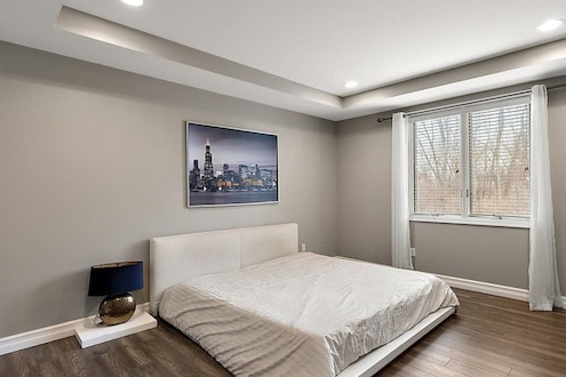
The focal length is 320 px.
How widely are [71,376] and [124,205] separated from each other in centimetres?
144

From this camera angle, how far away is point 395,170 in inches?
175

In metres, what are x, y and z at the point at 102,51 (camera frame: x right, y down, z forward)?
(-1.49, -1.13, 2.72)

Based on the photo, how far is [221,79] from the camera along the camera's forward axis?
3.34 m

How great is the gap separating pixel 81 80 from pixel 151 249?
1658mm

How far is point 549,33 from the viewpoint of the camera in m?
2.64

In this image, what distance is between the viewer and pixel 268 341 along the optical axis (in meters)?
2.13

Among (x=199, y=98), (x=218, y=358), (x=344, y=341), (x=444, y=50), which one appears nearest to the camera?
(x=344, y=341)

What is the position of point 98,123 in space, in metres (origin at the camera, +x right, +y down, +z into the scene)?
(-1.68, -0.59, 3.03)

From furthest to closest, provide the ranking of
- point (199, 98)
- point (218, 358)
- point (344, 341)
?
point (199, 98), point (218, 358), point (344, 341)

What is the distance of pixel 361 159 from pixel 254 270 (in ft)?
8.35

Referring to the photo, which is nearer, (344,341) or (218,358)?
(344,341)

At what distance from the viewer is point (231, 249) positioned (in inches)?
146

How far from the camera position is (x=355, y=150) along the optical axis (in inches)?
201

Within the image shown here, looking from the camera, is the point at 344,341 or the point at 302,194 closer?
the point at 344,341

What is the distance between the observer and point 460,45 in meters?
2.87

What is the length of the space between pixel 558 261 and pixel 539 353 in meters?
1.38

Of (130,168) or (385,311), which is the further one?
(130,168)

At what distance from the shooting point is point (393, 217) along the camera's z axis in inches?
176

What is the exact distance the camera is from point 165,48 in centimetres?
286

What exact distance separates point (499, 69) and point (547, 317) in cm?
250

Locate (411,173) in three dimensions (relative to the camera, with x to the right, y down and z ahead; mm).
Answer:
(1848, -222, 4524)

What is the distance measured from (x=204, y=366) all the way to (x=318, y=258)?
1.99 meters
